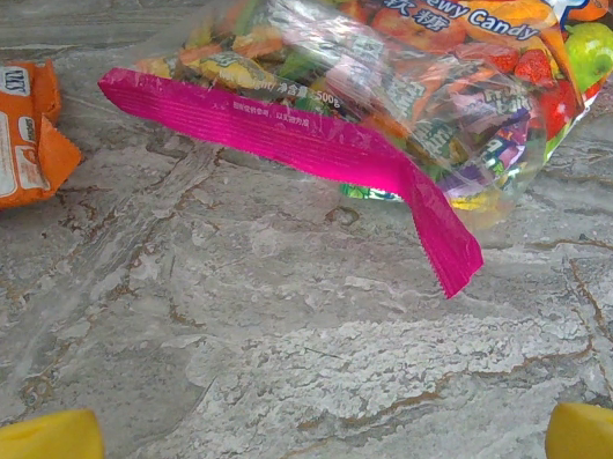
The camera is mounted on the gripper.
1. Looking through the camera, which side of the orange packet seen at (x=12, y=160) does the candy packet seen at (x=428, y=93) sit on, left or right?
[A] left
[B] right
[B] right
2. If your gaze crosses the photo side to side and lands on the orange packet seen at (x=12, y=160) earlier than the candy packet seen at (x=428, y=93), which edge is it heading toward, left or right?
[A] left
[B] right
[B] right
